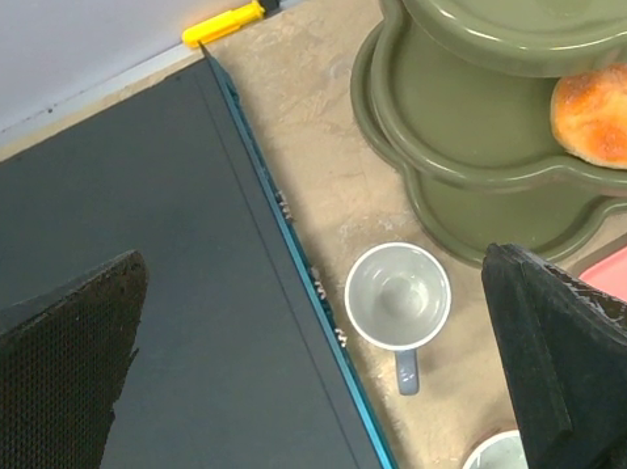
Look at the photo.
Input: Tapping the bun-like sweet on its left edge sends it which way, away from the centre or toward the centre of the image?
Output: away from the centre
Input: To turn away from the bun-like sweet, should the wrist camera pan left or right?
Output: left
